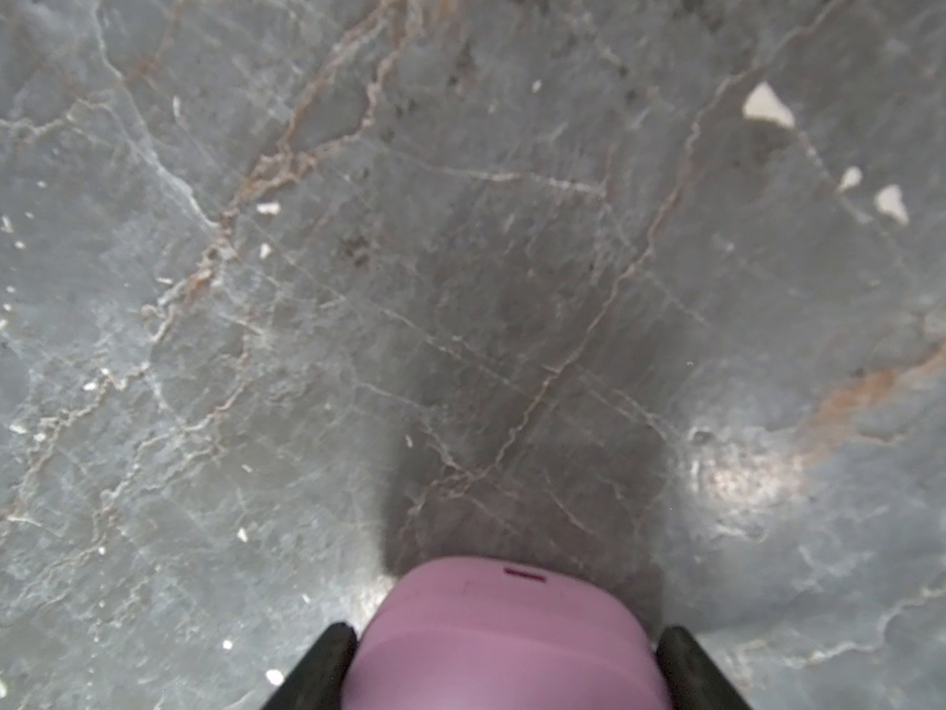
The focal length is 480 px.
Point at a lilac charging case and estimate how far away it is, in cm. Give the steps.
Pixel: (505, 698)
Edges: (346, 679), (663, 679)
Span in the image = 663 − 346 = 317 px
Actual span ≈ 5.4 cm
Distance = focal length × actual span / span in the image = 480 × 5.4 / 317 = 8.2 cm
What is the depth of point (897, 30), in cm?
7.0
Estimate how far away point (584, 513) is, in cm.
9.6
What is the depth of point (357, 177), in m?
0.085
